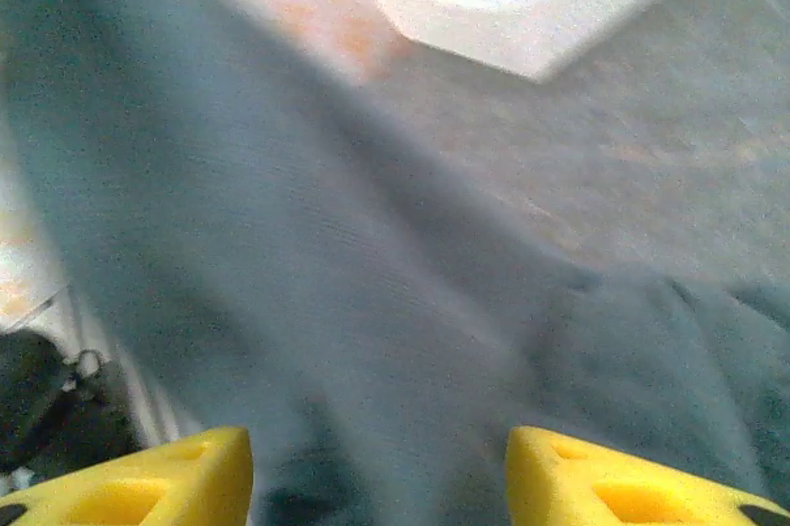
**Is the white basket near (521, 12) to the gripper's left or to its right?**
right

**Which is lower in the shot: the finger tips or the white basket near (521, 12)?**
the finger tips

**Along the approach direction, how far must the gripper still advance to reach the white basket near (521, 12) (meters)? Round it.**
0.41

